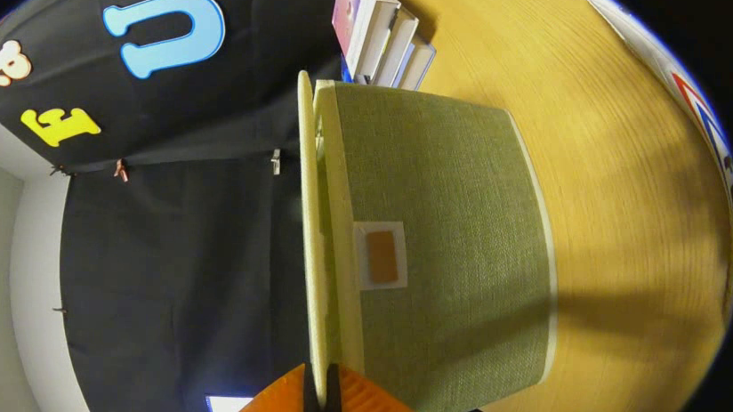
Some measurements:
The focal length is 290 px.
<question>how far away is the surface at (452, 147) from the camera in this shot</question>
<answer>19.0 centimeters</answer>
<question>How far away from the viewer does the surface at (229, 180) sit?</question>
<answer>105.1 centimeters</answer>
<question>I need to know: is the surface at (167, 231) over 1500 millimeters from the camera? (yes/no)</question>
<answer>No</answer>
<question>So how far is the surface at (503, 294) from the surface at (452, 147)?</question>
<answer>11.6 centimeters</answer>
